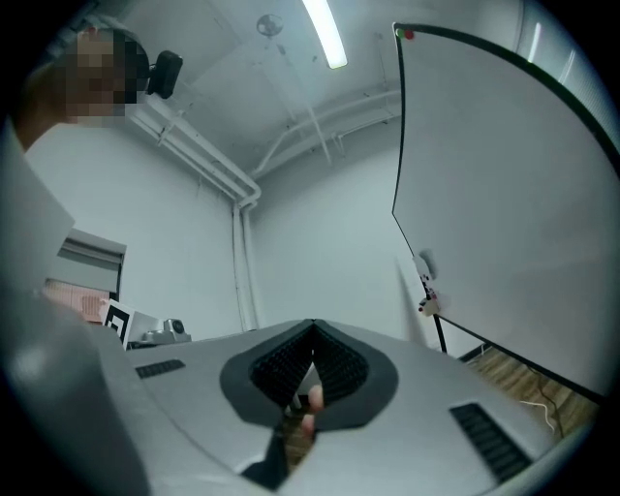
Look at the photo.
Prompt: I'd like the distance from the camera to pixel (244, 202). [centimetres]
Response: 192.8 cm, roughly.

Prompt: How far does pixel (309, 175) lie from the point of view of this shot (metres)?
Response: Depth: 2.210 m.

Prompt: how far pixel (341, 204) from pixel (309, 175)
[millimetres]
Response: Roughly 813 mm in a straight line.

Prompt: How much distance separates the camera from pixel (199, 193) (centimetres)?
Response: Pixel (199, 193) sits about 144.1 cm away.

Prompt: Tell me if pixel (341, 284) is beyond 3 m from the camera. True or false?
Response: false

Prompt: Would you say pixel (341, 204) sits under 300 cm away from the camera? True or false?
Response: true

